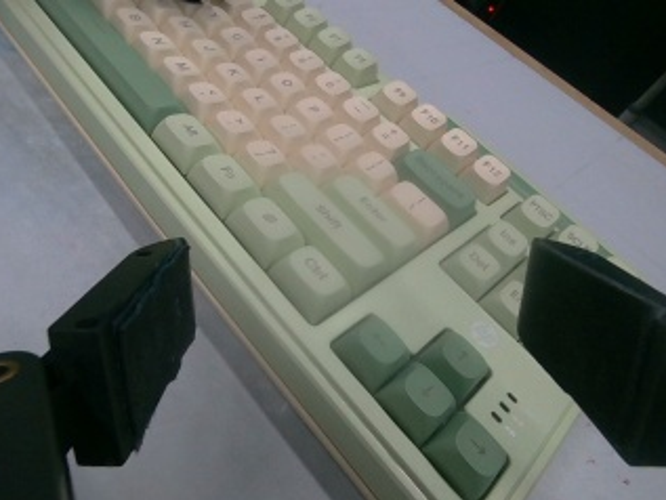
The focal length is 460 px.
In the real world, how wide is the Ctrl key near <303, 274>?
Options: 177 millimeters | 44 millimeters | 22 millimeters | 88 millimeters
22 millimeters
